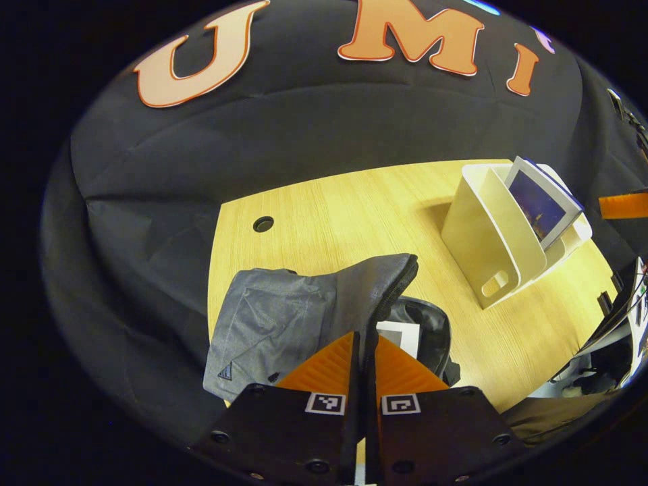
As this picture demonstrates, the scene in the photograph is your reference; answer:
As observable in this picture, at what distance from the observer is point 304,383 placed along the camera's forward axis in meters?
0.080

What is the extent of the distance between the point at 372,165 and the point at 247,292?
0.527 meters

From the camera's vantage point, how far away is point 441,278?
1.268 feet

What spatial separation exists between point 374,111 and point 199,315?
94.8cm

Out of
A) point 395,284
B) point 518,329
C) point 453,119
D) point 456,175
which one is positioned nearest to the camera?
point 395,284

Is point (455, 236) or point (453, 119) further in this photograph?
point (453, 119)

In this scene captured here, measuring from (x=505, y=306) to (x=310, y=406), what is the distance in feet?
1.526

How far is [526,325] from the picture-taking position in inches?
10.59

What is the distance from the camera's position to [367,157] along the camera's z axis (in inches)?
22.77

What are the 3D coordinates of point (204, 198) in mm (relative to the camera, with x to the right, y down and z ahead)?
(-373, -155, 582)

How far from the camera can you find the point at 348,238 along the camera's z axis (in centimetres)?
48.3

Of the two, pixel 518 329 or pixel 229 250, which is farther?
pixel 229 250

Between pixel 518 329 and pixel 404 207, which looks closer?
pixel 518 329

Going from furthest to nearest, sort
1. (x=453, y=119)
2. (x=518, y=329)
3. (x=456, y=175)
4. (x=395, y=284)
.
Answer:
(x=456, y=175) → (x=453, y=119) → (x=518, y=329) → (x=395, y=284)

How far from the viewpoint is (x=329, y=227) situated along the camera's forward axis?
512 millimetres

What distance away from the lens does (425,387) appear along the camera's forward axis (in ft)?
0.220

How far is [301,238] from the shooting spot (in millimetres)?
503

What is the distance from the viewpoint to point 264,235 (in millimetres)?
528

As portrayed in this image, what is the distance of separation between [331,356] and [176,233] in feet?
2.517

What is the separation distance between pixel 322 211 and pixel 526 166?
0.493 meters

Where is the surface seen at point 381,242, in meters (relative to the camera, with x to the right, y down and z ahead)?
(0.127, -0.001, 0.463)

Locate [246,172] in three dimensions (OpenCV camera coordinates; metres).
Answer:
(-0.222, -0.218, 0.542)

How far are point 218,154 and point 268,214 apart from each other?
0.237 meters
